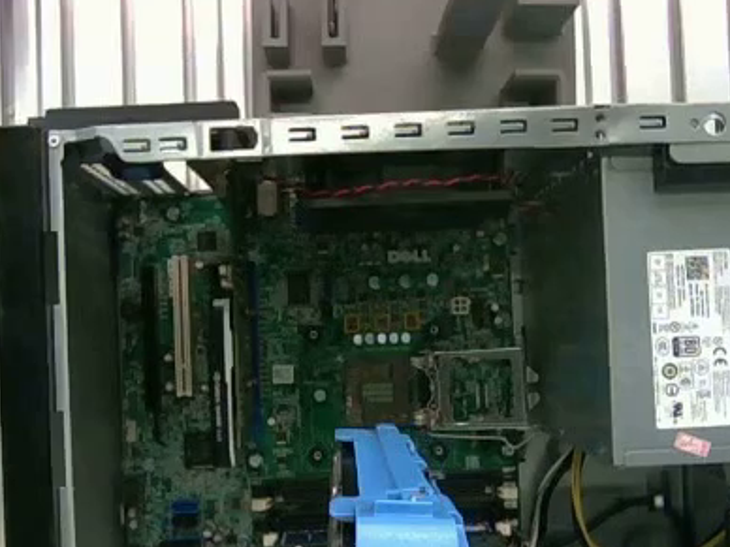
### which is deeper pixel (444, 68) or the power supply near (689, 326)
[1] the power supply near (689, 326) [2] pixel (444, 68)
[2] pixel (444, 68)

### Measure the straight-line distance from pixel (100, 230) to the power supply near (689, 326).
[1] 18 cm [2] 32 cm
[2] 32 cm

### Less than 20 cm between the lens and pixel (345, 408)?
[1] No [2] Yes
[1] No

